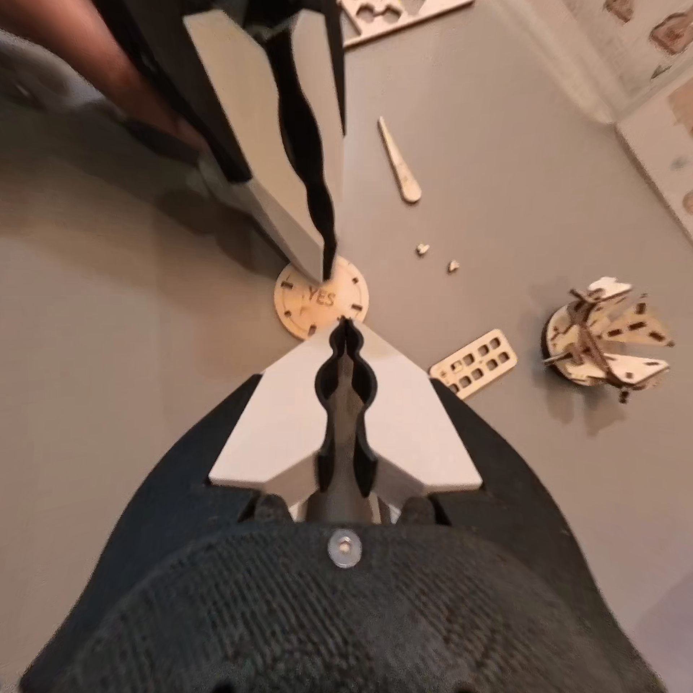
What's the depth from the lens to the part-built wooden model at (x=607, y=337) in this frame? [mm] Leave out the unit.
178
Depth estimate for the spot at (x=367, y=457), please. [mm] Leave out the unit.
72
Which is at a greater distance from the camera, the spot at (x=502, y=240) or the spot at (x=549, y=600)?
spot at (x=502, y=240)
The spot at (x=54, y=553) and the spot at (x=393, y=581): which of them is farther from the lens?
spot at (x=54, y=553)
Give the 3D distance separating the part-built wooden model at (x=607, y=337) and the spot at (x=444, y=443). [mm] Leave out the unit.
174
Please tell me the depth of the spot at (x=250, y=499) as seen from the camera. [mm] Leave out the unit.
61
